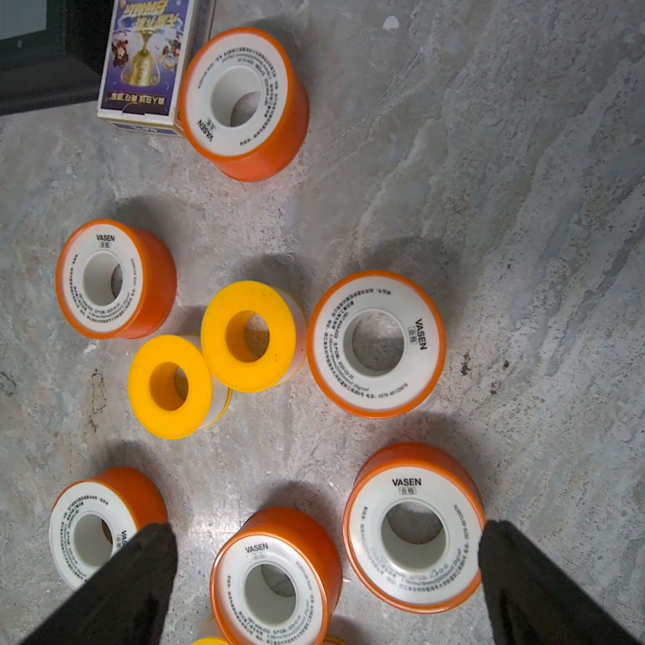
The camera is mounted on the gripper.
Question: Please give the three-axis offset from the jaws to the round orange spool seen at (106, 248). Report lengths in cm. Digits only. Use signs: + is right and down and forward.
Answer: [-13.2, -2.7, +16.2]

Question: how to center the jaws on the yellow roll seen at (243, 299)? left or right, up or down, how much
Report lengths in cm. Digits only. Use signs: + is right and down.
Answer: [-4.3, -1.0]

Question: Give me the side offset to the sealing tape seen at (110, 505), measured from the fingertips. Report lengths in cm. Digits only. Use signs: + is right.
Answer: -13.1

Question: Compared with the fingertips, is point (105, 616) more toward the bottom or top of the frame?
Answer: bottom

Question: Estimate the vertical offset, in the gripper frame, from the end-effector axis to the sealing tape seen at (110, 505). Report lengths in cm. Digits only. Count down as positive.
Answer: +10.6

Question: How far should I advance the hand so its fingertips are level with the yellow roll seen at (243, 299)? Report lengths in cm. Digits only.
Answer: 12.7

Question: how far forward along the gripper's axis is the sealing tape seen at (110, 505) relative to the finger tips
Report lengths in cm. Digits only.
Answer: 9.8

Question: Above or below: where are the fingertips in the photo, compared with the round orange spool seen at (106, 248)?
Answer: below

